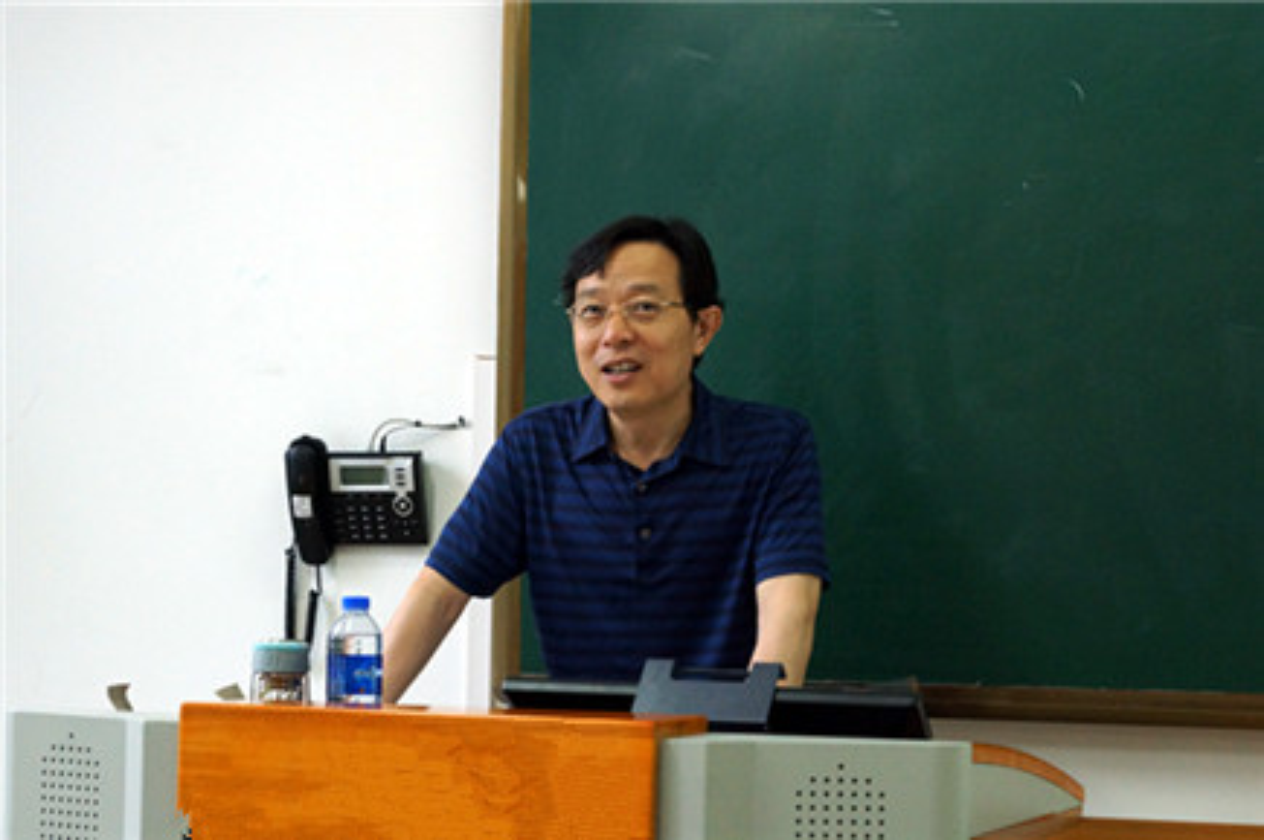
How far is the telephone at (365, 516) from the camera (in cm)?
380.0
